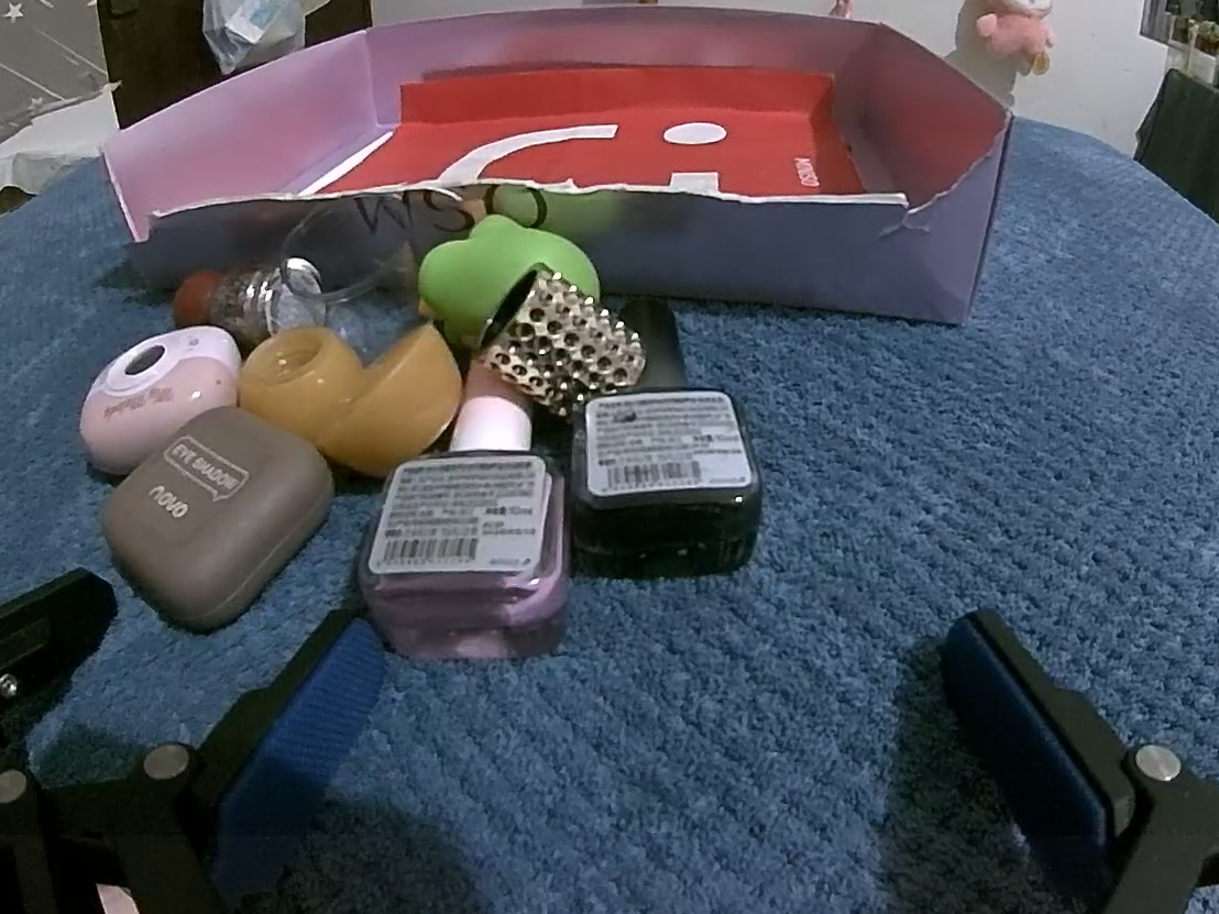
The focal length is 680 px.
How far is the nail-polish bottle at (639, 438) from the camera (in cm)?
12.8
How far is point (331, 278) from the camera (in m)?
0.204
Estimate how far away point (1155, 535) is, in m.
0.128
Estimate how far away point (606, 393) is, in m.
0.138
